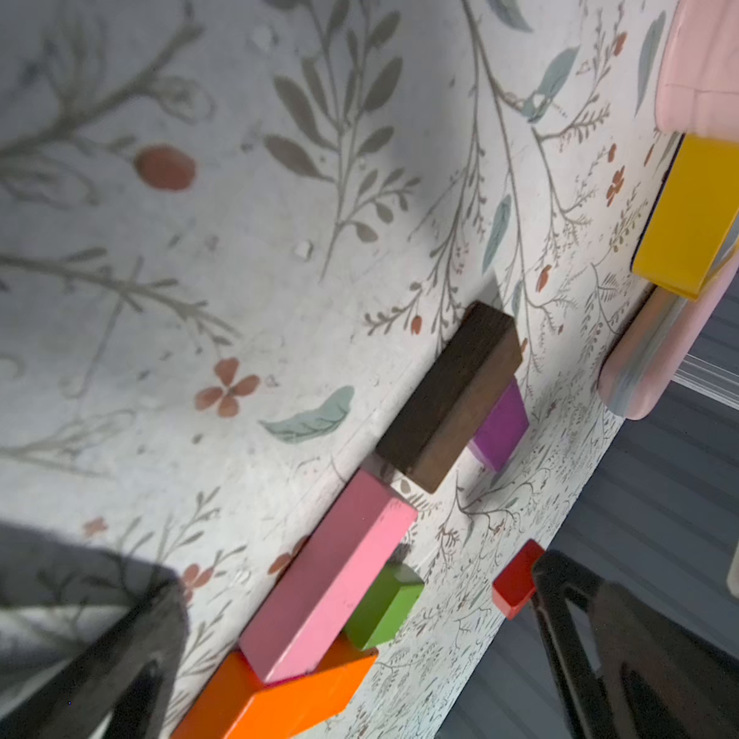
Sideways, where's the orange bar @ (242, 709) compared to the fingertips?
Answer:
4 cm to the left
What is the lateral distance, with direction, from the gripper tips to the purple block @ (500, 432)?
Answer:
5 cm to the right
I need to line up with the red block @ (513, 589). How far sideways?
Answer:
5 cm to the right
Before approaching the pink block @ (287, 637), how far must I move horizontally and vertically to be lined up?
Answer:
3 cm to the left / 3 cm down
am I lined up on the brown block @ (443, 414) to within 1 cm
Yes or no?
Answer:
no
For the fingers to point straight at the small green cube @ (377, 619), how much horizontal and vertical travel is needed?
Answer:
1 cm to the left / 7 cm down
How far does the hand have to reach forward to get level with the brown block @ (443, 414)?
Answer:
5 cm
